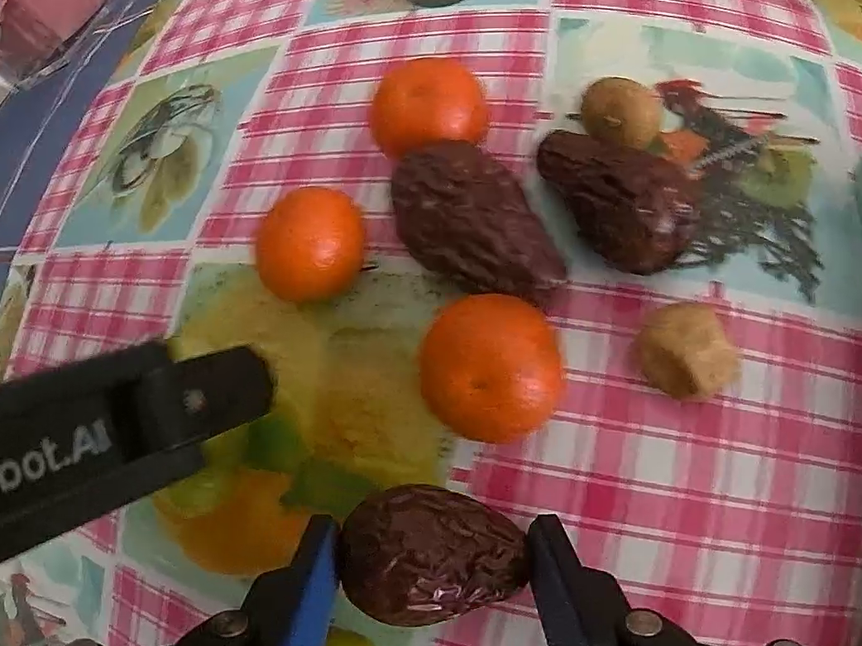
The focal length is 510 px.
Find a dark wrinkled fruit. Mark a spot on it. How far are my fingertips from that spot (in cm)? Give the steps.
Where the fingertips would meet: at (433, 538), depth ≈ 12.9 cm
Dark wrinkled fruit: at (424, 555), depth ≈ 10.8 cm
Ahead = object depth − fingertip depth = 10.8 − 12.9 = -2.1 cm
Right of the fingertips ≈ -0.2 cm
Down from the fingertips ≈ -0.2 cm
Straight-line distance = √(ahead² + right² + down²) = √((-2.1)² + (-0.2)² + (-0.2)²) = 2.1 cm
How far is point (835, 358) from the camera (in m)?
0.114
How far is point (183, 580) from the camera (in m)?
0.150
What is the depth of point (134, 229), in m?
0.194
